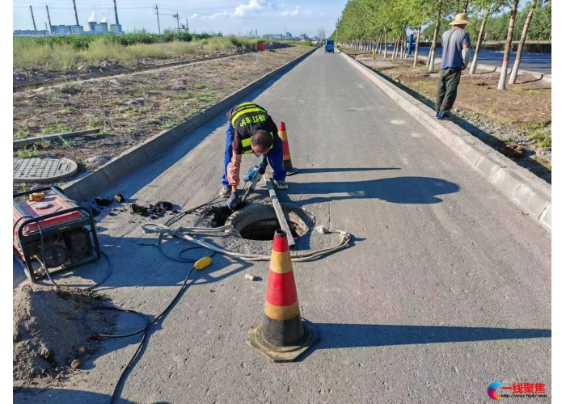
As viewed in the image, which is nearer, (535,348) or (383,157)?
(535,348)

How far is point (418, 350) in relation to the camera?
2723 millimetres

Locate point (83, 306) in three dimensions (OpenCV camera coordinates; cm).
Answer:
(-164, 86, 313)

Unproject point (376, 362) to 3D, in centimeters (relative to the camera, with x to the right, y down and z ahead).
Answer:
(65, 111, 263)

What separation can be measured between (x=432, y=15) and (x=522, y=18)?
34534 mm

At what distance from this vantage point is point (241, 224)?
476 centimetres

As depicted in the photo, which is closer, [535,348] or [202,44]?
[535,348]

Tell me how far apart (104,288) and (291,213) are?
2377mm

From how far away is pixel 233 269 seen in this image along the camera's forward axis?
3.72m

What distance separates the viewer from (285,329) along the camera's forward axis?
2754mm

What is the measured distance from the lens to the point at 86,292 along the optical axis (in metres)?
3.36

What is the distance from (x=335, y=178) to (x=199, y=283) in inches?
123

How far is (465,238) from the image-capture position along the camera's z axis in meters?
4.19

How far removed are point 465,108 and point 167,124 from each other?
7.96 m

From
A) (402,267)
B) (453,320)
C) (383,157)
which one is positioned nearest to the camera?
(453,320)

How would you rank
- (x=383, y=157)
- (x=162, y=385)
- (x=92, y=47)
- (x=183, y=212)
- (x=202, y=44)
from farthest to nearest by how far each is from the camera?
(x=202, y=44) → (x=92, y=47) → (x=383, y=157) → (x=183, y=212) → (x=162, y=385)

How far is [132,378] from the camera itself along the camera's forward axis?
100 inches

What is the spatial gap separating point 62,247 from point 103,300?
687mm

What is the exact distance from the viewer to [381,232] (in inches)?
172

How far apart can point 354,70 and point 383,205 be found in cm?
2253

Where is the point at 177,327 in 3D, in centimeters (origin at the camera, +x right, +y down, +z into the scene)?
(-83, 98, 298)

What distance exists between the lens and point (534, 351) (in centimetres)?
272

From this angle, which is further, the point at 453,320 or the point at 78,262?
the point at 78,262
